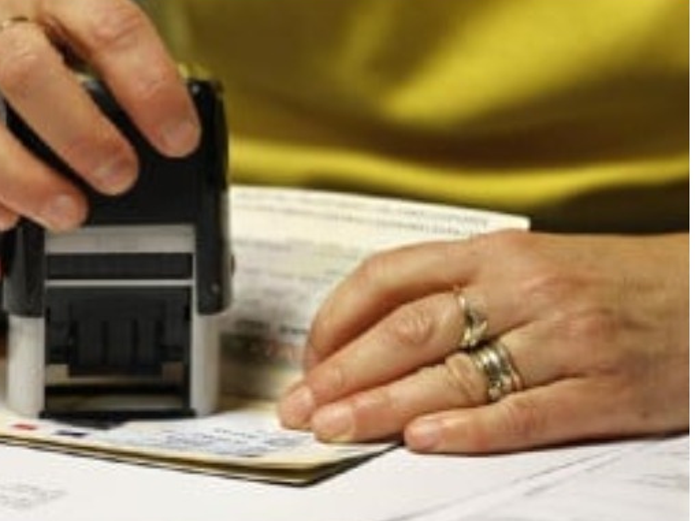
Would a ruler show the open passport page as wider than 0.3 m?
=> no
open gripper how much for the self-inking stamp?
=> 0.066 m
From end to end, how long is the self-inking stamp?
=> 0.103 m
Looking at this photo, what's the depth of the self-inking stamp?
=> 0.763 m
